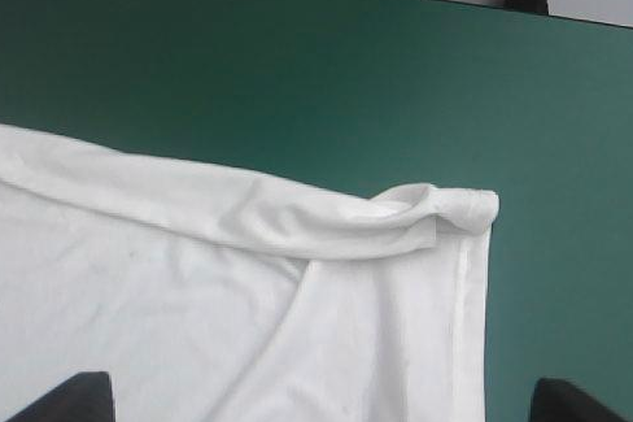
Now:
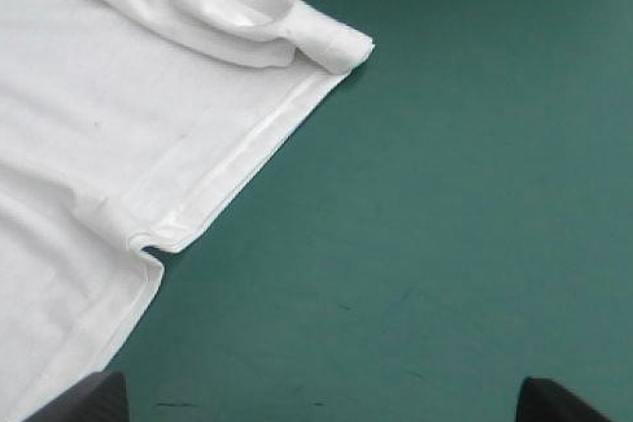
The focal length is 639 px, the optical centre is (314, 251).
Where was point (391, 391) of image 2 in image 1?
out of view
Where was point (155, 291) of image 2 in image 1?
out of view
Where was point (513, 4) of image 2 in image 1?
[337, 174]
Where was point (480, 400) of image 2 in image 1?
out of view
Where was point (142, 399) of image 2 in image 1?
out of view
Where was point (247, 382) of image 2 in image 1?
out of view
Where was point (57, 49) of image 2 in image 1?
out of view
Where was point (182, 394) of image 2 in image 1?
out of view
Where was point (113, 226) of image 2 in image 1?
out of view
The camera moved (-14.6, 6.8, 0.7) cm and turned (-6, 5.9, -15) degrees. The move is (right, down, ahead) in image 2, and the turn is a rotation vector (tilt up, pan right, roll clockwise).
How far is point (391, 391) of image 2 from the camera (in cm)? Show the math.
In image 1: out of view, so can't triangulate
Depth by eye ≈ 35.3 cm
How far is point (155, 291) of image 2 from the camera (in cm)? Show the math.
In image 1: out of view, so can't triangulate
Depth by eye ≈ 35.6 cm
